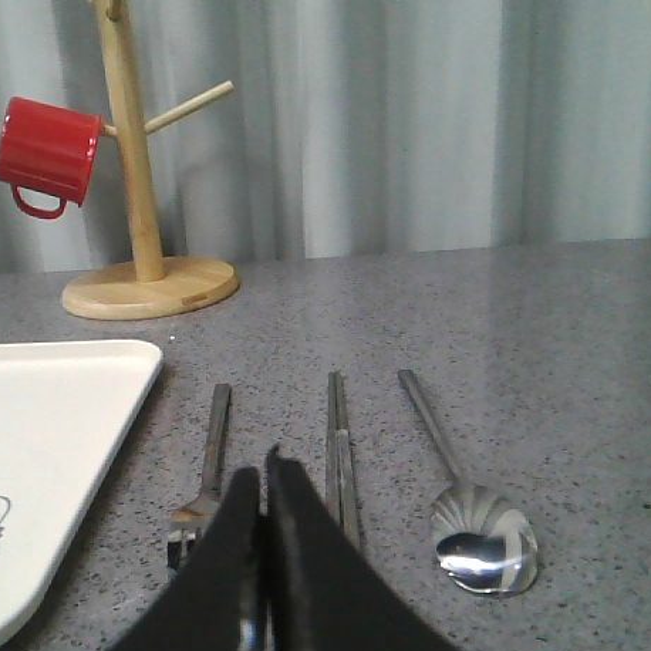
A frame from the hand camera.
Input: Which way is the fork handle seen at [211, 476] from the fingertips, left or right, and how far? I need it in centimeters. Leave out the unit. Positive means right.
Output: -2.5
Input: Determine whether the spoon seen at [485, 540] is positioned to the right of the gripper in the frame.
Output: Yep
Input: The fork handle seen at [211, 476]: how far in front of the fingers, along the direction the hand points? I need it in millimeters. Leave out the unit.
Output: 177
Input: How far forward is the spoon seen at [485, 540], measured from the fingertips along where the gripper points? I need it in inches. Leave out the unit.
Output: 4.4
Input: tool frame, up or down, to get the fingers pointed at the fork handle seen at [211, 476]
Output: down
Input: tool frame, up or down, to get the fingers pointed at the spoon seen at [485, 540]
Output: down
